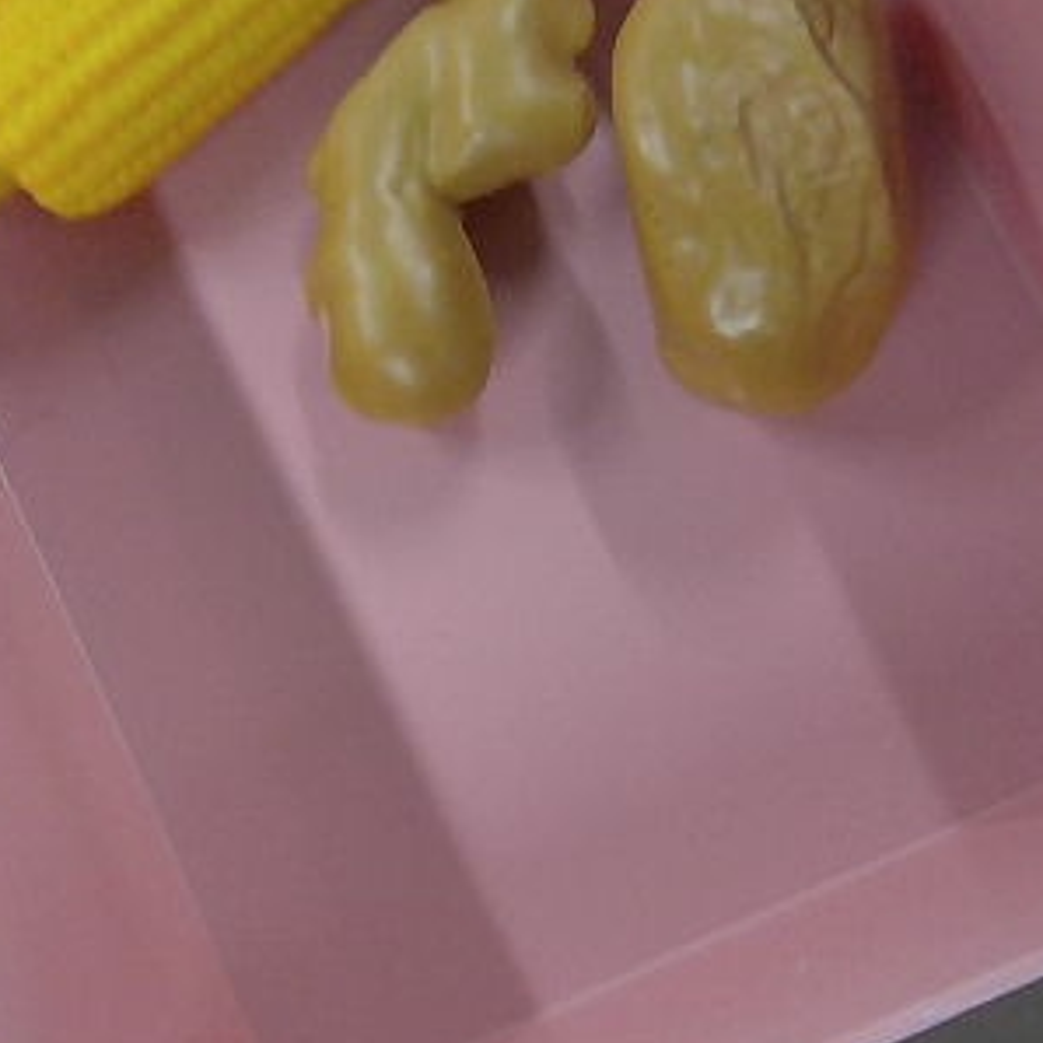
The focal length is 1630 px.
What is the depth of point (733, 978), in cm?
31.2
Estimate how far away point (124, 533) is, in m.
0.367
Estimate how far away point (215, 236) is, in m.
0.367
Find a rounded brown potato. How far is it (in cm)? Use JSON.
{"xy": [761, 110], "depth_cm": 29.8}
